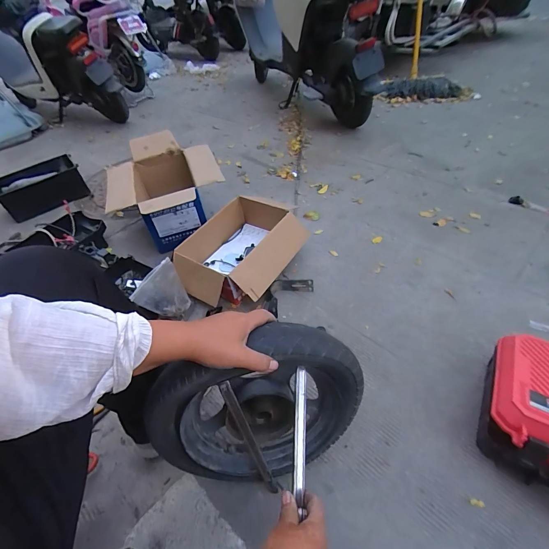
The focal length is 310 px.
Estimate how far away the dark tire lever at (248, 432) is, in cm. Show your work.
Edge pixels: (221, 383), (277, 493)
Actual span: about 20.6 cm
Span in the image = sqrt((277 - 221)^2 + (493 - 383)^2) = 123 px
Depth = focal length * actual span / span in the image = 310 * 20.6 / 123 = 51.9 cm
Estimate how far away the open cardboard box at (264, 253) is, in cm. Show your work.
Edge pixels: (190, 296), (290, 210)
Actual span: about 40.7 cm
Span in the image = sqrt((290 - 190)^2 + (296 - 210)^2) = 132 px
Depth = focal length * actual span / span in the image = 310 * 40.7 / 132 = 95.6 cm
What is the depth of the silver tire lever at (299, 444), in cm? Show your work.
Edge pixels: (301, 367), (299, 519)
Actual span: about 21.3 cm
Span in the image = sqrt((301 - 299)^2 + (519 - 367)^2) = 152 px
Depth = focal length * actual span / span in the image = 310 * 21.3 / 152 = 43.4 cm
